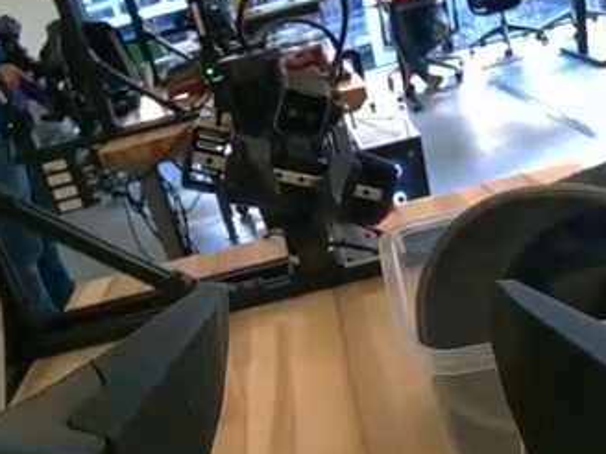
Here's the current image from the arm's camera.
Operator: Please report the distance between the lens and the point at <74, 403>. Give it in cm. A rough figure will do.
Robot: About 7cm.
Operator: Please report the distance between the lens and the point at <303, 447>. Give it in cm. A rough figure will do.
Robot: About 50cm.
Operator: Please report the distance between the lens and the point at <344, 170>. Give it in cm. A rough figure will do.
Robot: About 52cm.
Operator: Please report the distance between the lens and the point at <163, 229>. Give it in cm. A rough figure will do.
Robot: About 185cm.
